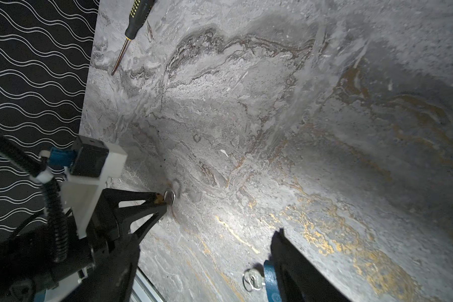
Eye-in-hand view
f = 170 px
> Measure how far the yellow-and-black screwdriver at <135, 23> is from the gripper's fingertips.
about 400 mm
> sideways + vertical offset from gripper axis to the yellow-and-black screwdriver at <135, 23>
left 135 mm, up 142 mm
